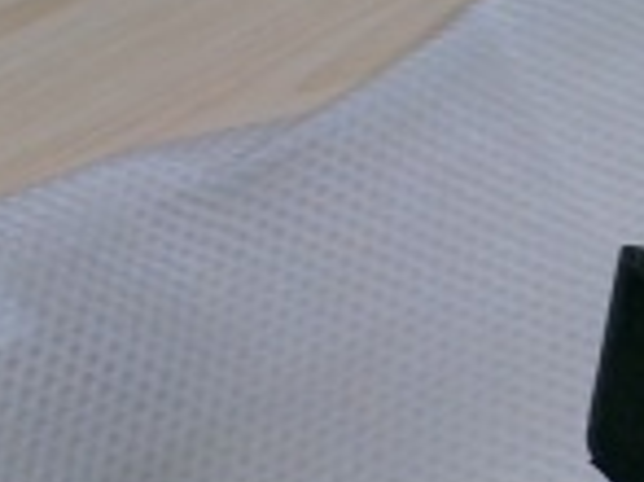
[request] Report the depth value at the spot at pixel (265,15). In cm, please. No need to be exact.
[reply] Approximately 25 cm.
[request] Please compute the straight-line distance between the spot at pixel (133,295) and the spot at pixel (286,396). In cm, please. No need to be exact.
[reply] About 4 cm, straight-line.
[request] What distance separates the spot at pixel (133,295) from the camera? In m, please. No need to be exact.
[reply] Maybe 0.21 m.
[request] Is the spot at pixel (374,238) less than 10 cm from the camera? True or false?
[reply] False
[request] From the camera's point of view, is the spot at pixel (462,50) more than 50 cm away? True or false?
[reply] False
